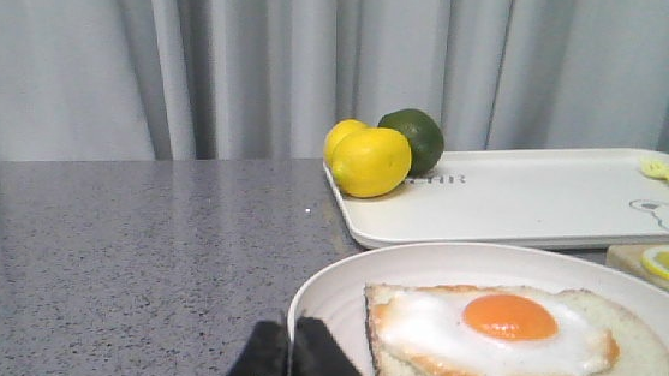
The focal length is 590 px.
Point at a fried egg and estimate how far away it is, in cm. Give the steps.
Pixel: (513, 340)
Opposite edges: (377, 334), (616, 346)
Size in pixels = √((616 - 377)² + (346 - 334)²) = 239 px
Actual size ≈ 10.5 cm
Depth = focal length · actual size / size in pixels = 590 · 10.5 / 239 = 25.9 cm
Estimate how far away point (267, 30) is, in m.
0.691
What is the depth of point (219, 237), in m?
0.462
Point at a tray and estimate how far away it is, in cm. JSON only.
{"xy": [529, 198], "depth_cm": 53.2}
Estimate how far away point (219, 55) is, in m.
0.681
